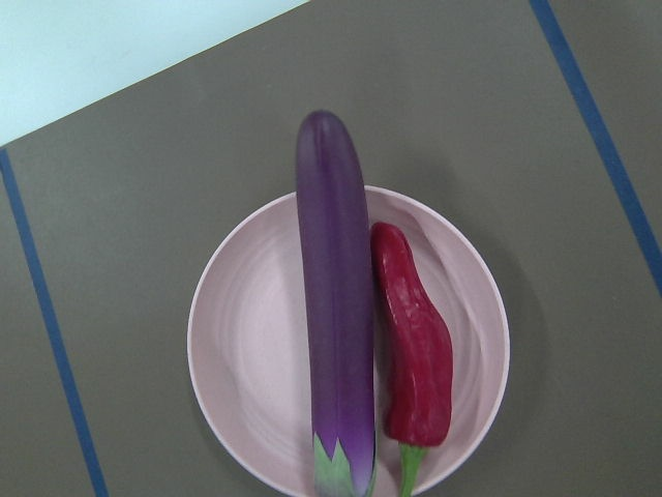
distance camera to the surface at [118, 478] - 35.7cm
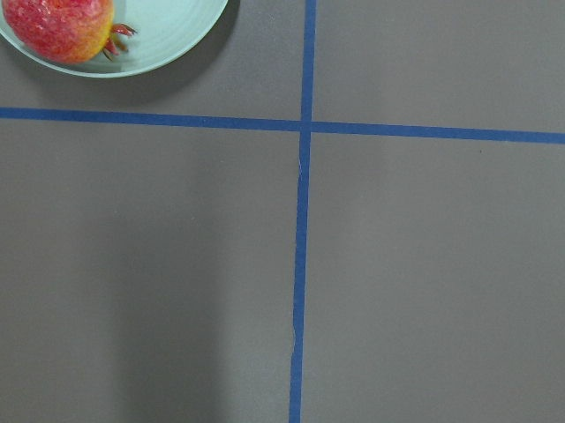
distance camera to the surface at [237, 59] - 37.6cm
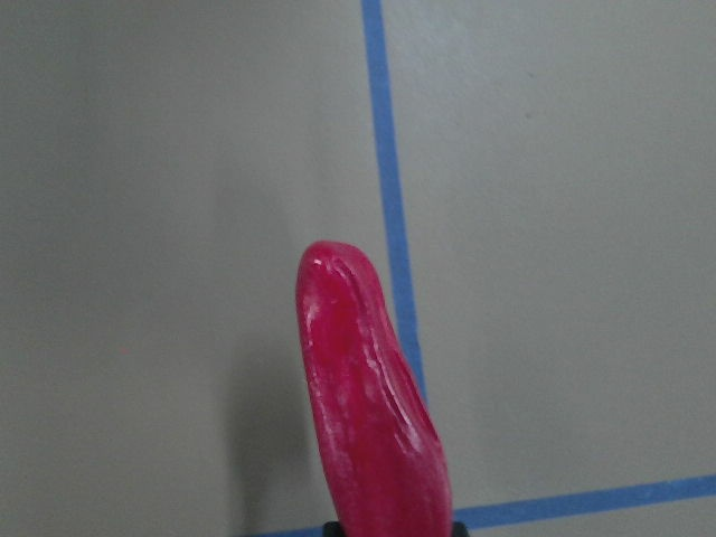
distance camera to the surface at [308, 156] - 23.5cm
